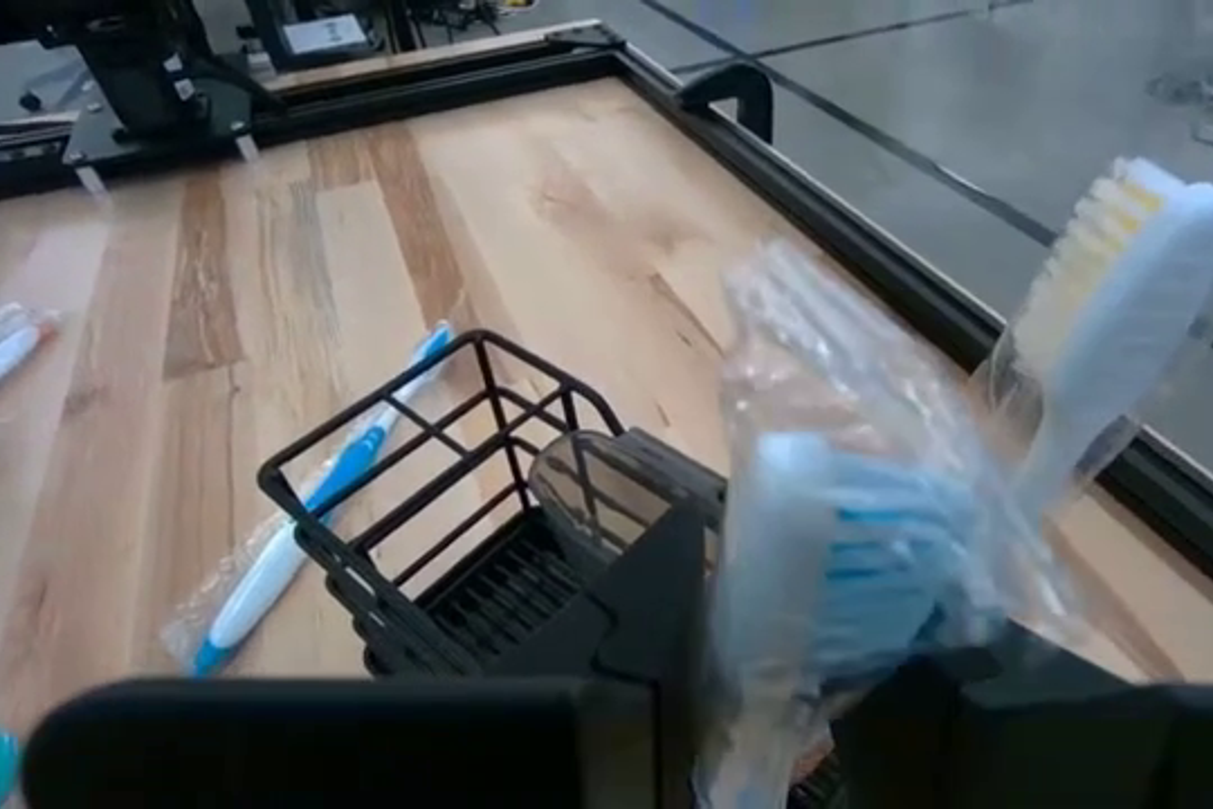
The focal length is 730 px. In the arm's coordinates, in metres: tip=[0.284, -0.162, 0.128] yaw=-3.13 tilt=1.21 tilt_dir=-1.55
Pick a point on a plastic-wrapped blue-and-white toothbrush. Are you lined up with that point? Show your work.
Plastic-wrapped blue-and-white toothbrush: at (800, 529)
Spot straight below the gripper: below the image
Error right in the image ≈ 0.002 m
Error up in the image ≈ -0.028 m, after correcting for the viewing angle (in raw pixels, the point is above the landing spot)
Image right, in the arm's axes = (cos(yaw), sin(yaw)) = (cos(-3.13), sin(-3.13)) = (-1.000, -0.012)
Image up, in the arm's axes = (-sin(yaw), cos(yaw)) = (0.012, -1.000)
Move = error right × image right + error up × image up = 0.002 × (-1.000, -0.012) + (-0.028) × (0.012, -1.000) = (-0.002, 0.028) m
New position = tip + move = (0.284, -0.162) + (-0.002, 0.028) = (0.282, -0.134) m
Length of the move = √((-0.002)² + 0.028²) = 0.028 m
Lined up (within 0.02 m)? 0.028 ≥ 0.02, so no
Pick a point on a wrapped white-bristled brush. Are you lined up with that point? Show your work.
Wrapped white-bristled brush: at (1128, 248)
Spot straight below the gripper: below the image
Error right in the image ≈ 0.040 m
Error up in the image ≈ 0.001 m
Image right, in the arm's axes = (cos(yaw), sin(yaw)) = (cos(-3.13), sin(-3.13)) = (-1.000, -0.012)
Image up, in the arm's axes = (-sin(yaw), cos(yaw)) = (0.012, -1.000)
Move = error right × image right + error up × image up = 0.040 × (-1.000, -0.012) + 0.001 × (0.012, -1.000) = (-0.040, -0.001) m
New position = tip + move = (0.284, -0.162) + (-0.040, -0.001) = (0.244, -0.163) m
Length of the move = √((-0.040)² + (-0.001)²) = 0.040 m
Lined up (within 0.02 m)? 0.040 ≥ 0.02, so no
